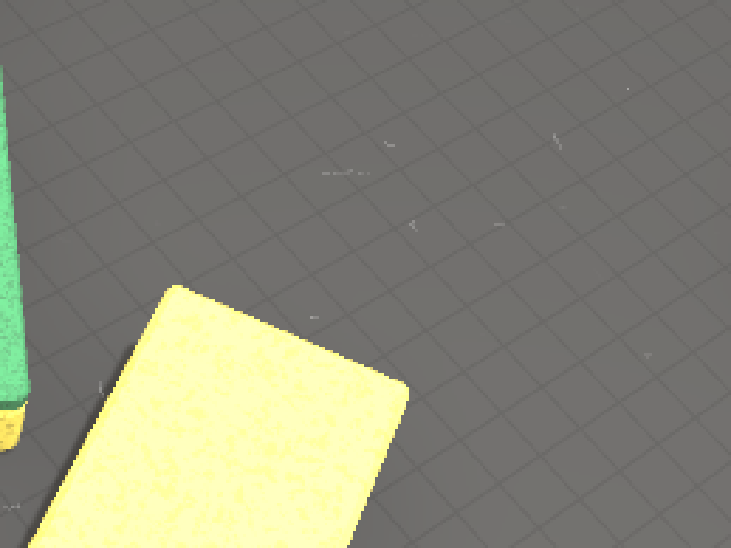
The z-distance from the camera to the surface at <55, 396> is 54 cm.
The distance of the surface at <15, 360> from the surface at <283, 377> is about 7 cm.
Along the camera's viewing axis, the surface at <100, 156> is 59 cm out.
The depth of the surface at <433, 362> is 58 cm.
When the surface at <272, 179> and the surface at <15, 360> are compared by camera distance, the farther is the surface at <272, 179>.
